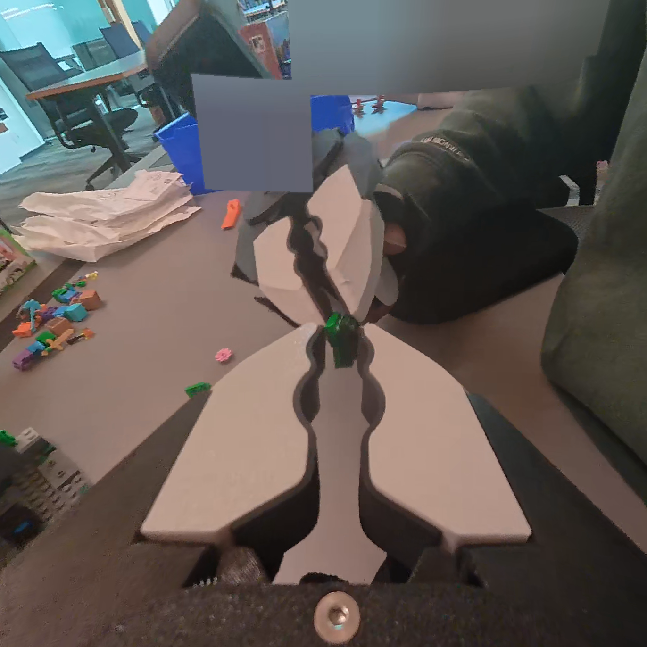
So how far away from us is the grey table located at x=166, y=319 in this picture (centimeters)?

40.3

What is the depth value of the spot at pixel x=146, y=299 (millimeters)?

446

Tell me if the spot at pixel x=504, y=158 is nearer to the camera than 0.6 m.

yes

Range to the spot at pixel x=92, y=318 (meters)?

0.440

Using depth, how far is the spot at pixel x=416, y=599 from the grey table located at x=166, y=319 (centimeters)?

39.7

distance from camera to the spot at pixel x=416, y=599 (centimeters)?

4.7

